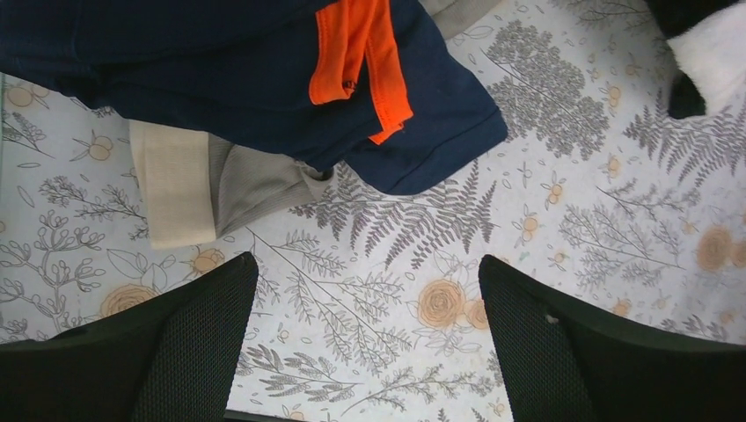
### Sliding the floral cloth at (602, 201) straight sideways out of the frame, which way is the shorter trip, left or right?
right

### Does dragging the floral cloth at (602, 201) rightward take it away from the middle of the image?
yes

